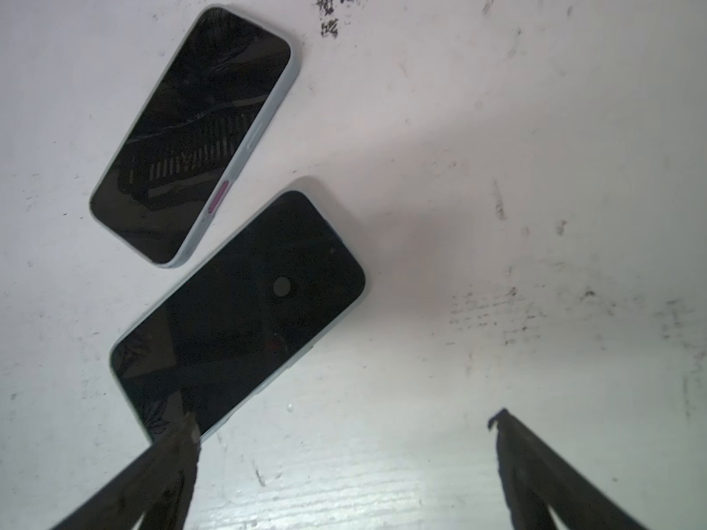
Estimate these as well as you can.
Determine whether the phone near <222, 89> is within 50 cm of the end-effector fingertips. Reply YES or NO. YES
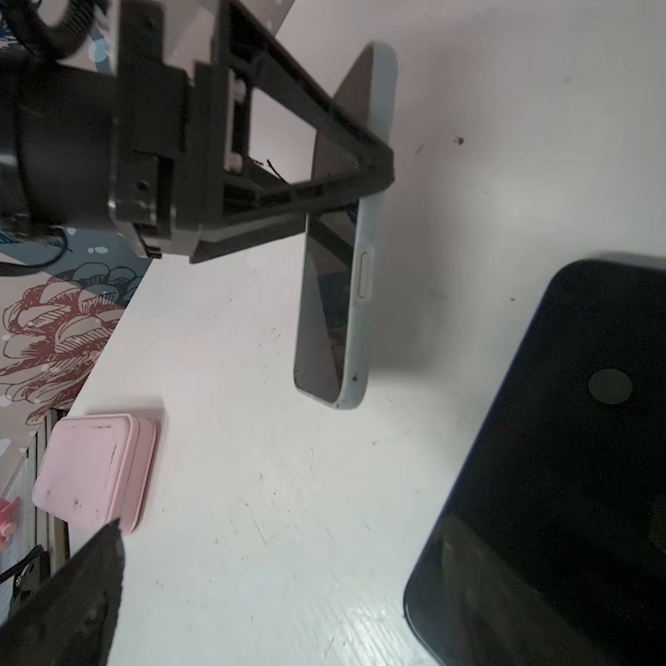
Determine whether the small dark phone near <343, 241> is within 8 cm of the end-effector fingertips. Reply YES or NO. NO
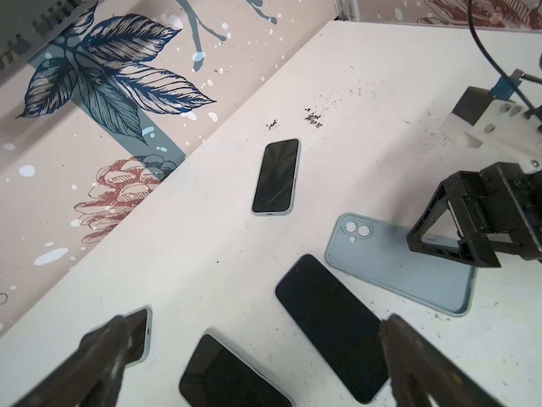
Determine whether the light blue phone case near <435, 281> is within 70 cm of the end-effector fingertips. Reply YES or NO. YES
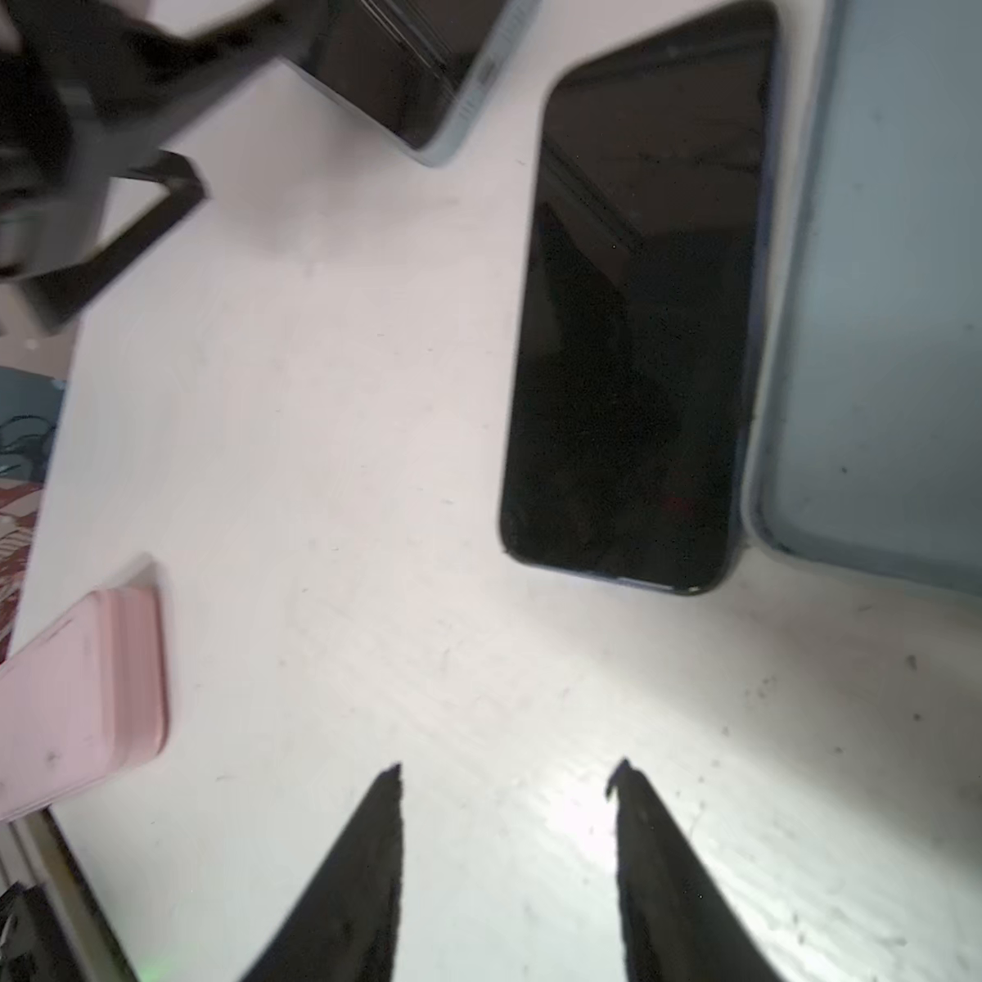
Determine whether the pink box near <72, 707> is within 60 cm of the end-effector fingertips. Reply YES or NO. YES
